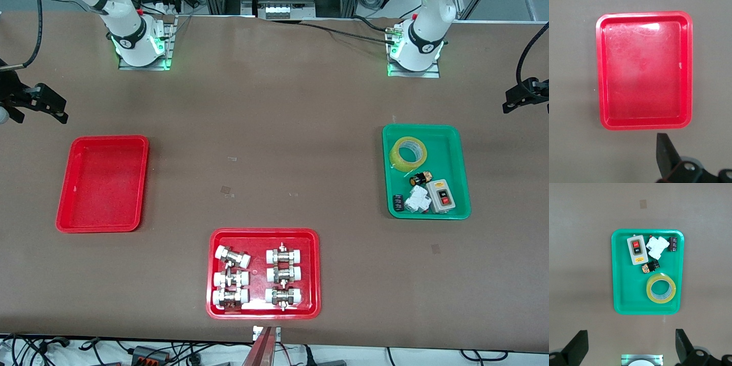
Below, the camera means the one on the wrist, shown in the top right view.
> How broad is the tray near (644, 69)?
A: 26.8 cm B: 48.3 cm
A
